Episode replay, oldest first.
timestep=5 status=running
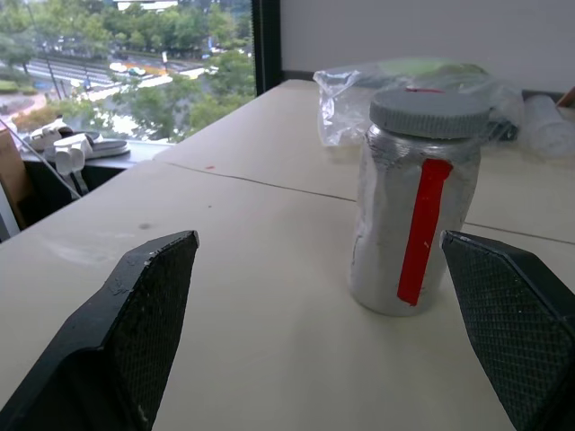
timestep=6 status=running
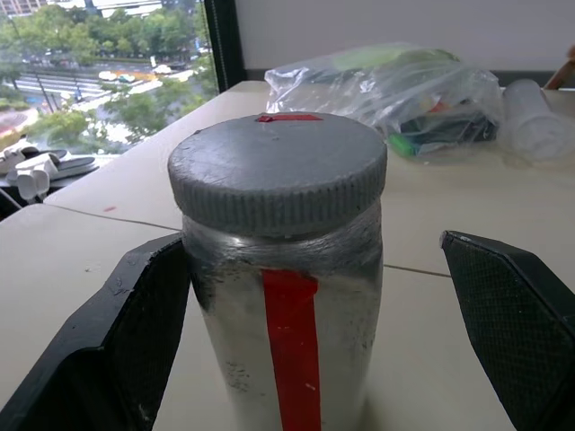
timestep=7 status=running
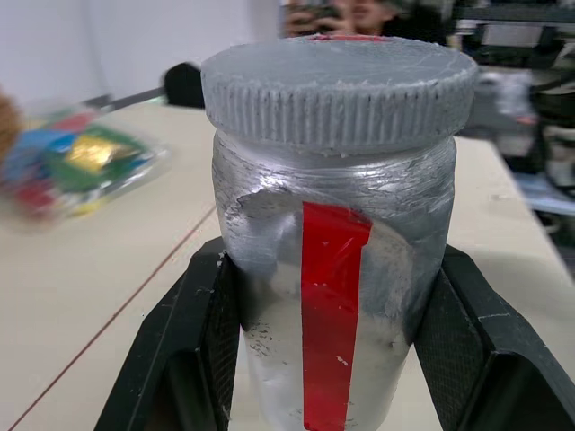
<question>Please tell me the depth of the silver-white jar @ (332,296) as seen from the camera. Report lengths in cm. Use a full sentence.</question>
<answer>The distance from the camera to the silver-white jar @ (332,296) is 6.7 centimetres.</answer>
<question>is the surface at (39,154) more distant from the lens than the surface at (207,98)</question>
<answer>yes</answer>
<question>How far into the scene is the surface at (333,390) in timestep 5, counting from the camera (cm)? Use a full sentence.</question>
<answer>The range from the camera to the surface at (333,390) in timestep 5 is 14.1 centimetres.</answer>
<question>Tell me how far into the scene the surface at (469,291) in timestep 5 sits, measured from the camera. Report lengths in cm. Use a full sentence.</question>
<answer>The photo places the surface at (469,291) in timestep 5 at a depth of 8.6 centimetres.</answer>
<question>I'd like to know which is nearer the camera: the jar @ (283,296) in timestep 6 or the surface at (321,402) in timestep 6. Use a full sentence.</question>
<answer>The jar @ (283,296) in timestep 6 and the surface at (321,402) in timestep 6 differ in depth, and the closer of them is the jar @ (283,296) in timestep 6.</answer>
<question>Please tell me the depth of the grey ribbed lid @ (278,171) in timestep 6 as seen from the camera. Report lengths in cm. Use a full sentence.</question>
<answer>The grey ribbed lid @ (278,171) in timestep 6 lies at roughly 6.7 centimetres from the camera.</answer>
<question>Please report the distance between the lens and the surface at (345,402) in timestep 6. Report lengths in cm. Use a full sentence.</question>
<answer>From the lens, the surface at (345,402) in timestep 6 is about 10.5 centimetres away.</answer>
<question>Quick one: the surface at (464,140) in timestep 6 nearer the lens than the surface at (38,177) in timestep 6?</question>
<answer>yes</answer>
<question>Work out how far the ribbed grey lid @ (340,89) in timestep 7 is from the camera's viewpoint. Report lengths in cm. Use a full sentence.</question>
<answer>The camera is separated from the ribbed grey lid @ (340,89) in timestep 7 by 5.2 centimetres.</answer>
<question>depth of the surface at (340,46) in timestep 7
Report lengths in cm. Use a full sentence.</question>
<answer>Relative to the camera, the surface at (340,46) in timestep 7 sits at a depth of 7.7 centimetres.</answer>
